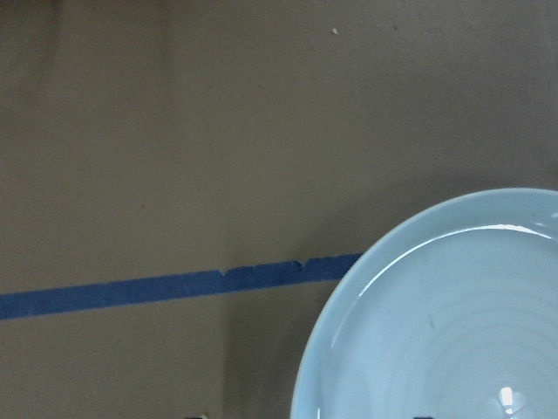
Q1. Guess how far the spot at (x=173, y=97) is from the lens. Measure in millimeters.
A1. 173 millimeters

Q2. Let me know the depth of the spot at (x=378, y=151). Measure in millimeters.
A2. 179 millimeters

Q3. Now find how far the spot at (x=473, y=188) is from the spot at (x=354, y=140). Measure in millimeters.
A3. 58 millimeters

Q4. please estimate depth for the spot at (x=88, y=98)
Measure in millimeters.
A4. 170 millimeters

